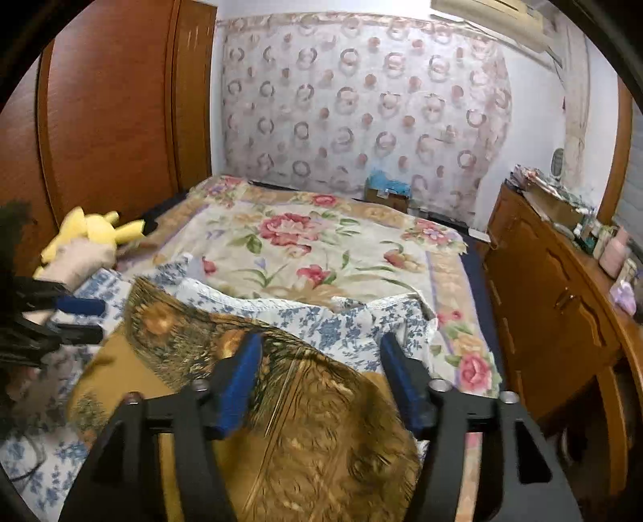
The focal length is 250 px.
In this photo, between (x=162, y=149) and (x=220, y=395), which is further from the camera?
(x=162, y=149)

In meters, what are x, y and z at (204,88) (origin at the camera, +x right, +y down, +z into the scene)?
(-0.914, -1.464, 1.392)

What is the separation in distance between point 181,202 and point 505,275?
1.901 m

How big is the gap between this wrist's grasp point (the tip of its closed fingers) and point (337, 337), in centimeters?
40.4

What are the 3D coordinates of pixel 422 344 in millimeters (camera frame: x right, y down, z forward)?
(233, 159, 530)

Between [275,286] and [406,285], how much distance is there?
417 millimetres

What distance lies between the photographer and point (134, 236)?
62.5cm

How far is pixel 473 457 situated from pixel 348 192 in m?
1.816

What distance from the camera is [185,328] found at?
0.607ft

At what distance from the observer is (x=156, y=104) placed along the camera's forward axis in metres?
0.781

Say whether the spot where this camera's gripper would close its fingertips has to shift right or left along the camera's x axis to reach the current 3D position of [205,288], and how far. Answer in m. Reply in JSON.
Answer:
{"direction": "left", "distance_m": 0.305}

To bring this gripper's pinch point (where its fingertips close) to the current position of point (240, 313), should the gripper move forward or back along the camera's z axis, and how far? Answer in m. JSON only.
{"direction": "forward", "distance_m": 0.479}

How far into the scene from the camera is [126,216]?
0.864 meters

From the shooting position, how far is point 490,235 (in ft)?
5.209

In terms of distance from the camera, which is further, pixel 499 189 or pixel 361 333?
pixel 499 189

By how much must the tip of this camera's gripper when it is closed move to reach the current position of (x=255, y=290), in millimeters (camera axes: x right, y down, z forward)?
(-187, 7, 565)

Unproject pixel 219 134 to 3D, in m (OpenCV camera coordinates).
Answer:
(-0.883, -1.224, 1.802)

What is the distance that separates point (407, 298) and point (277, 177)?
1.617 meters

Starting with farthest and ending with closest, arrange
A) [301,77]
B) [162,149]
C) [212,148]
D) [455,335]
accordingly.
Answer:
[212,148], [301,77], [162,149], [455,335]

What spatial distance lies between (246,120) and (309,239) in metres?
1.456

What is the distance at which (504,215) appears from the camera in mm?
1371

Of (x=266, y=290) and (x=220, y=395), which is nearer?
(x=220, y=395)

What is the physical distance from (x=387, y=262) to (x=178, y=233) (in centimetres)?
80.5

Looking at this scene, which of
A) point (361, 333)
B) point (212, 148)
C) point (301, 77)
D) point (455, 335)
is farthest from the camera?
point (212, 148)

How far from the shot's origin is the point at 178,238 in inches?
32.94

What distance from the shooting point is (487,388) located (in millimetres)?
482

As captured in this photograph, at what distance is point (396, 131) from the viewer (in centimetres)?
148.2
